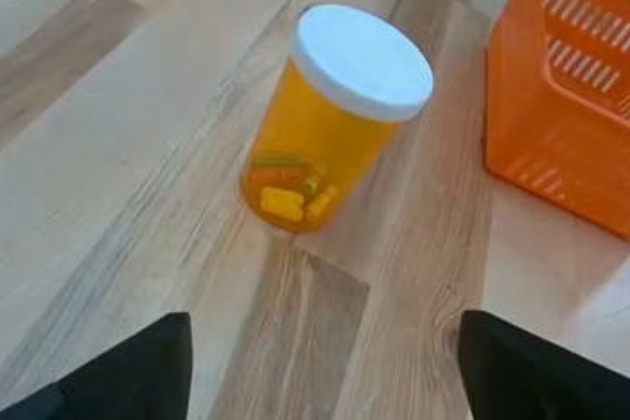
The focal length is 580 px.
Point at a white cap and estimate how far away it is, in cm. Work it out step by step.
Location: (359, 61)
Opposite edges: (299, 26), (425, 102)
Apparent size = sqrt((425 - 299)**2 + (102 - 26)**2) = 147 px
True size ~ 4.3 cm
Distance from the camera = focal length * true size / apparent size = 580 * 4.3 / 147 = 17.0 cm
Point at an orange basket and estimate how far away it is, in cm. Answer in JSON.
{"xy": [616, 131], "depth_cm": 23.4}
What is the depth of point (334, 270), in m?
0.209
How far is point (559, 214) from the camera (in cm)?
27.9
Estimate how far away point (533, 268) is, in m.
0.249
